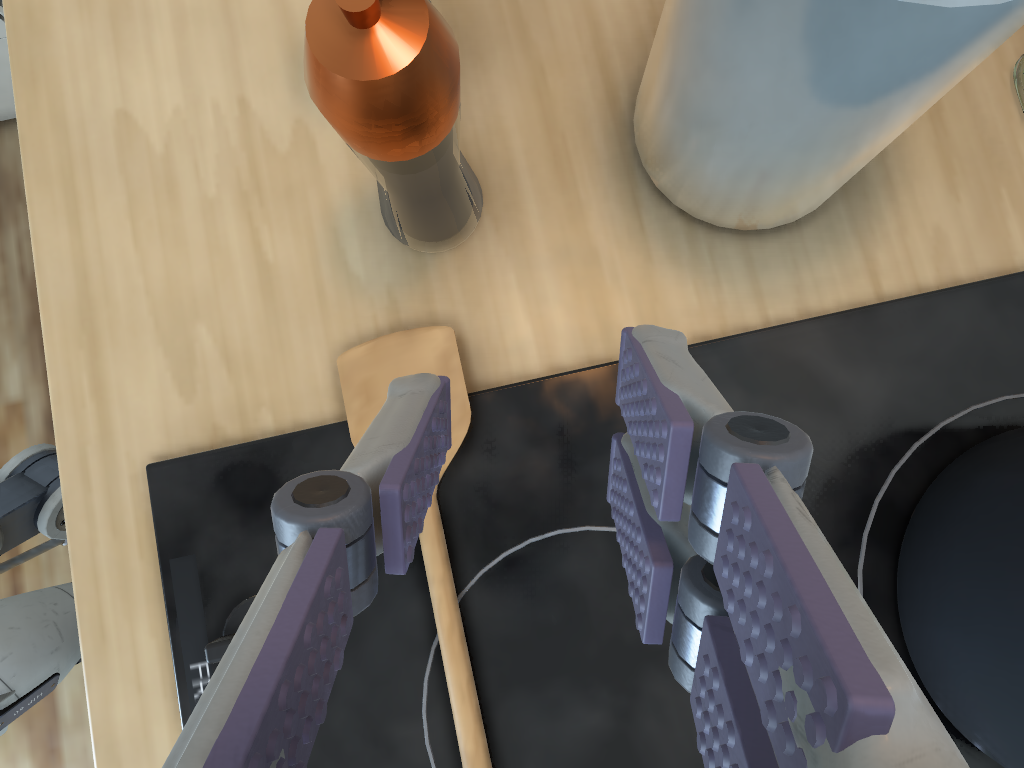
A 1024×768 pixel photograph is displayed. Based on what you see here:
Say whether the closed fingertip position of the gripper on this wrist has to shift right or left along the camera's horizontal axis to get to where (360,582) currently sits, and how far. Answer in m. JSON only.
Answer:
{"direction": "left", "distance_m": 0.028}

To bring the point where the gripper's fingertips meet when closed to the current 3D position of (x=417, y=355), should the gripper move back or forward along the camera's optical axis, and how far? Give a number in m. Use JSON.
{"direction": "forward", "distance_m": 0.152}

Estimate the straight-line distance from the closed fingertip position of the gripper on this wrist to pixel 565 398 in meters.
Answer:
0.159

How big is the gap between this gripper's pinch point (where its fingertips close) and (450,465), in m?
0.160

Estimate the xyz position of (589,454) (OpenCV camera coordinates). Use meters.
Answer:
(0.035, 0.032, 0.284)

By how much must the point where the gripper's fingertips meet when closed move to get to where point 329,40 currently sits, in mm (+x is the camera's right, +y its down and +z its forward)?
(-56, -112, 48)

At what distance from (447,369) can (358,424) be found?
0.159 ft

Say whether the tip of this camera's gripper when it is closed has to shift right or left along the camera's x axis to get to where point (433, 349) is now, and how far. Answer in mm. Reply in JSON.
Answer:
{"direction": "left", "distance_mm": 39}

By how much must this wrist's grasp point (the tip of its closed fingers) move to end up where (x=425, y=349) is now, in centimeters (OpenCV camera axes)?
(-4.3, -2.9, 15.2)

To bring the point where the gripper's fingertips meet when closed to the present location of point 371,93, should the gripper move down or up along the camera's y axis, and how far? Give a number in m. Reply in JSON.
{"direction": "up", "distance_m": 0.098}

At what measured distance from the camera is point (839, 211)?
0.302 m

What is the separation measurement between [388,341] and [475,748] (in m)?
0.177

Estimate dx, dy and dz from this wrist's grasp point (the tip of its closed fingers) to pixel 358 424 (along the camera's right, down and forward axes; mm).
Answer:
(-74, 5, 156)

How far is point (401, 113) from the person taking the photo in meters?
0.189

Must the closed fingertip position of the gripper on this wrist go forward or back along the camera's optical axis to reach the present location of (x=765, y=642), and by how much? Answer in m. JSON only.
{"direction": "back", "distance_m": 0.064}

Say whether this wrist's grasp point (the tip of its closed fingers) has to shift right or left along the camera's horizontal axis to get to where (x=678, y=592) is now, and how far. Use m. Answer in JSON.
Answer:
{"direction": "right", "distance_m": 0.023}

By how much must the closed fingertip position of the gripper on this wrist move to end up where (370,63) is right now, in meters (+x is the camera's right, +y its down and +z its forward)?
(-0.044, -0.105, 0.047)

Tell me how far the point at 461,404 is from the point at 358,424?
0.049 m

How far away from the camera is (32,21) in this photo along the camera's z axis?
1.067 ft

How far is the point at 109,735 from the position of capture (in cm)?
27.9
